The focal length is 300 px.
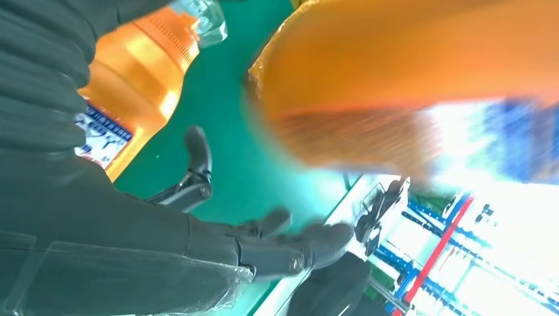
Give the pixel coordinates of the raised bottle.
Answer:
(409, 59)

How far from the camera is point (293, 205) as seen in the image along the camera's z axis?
0.569 metres

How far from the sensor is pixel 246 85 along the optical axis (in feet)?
1.157
